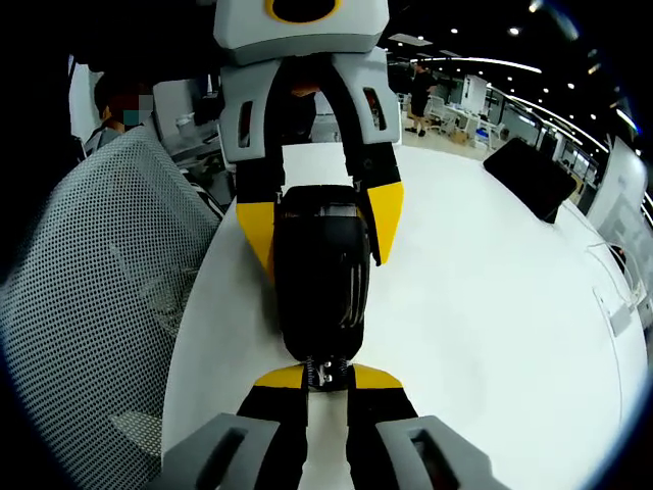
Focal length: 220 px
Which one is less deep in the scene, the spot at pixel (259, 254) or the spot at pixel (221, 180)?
spot at pixel (259, 254)
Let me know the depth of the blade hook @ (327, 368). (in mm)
111
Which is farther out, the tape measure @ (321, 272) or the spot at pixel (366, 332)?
spot at pixel (366, 332)
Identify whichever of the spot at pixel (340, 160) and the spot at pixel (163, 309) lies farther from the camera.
spot at pixel (340, 160)
